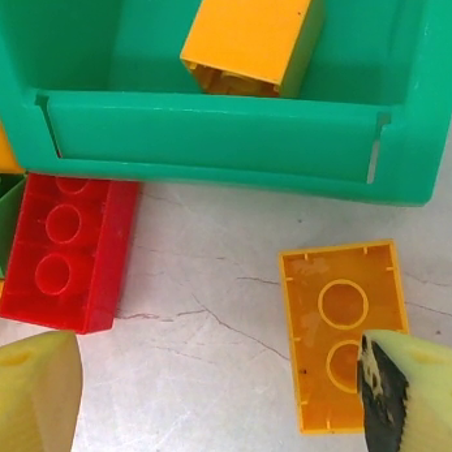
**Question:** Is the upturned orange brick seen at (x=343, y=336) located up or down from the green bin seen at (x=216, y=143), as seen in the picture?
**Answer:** down

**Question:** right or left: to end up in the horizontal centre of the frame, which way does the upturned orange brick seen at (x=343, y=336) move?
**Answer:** left

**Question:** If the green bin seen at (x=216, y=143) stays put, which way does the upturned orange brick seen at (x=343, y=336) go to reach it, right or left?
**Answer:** left

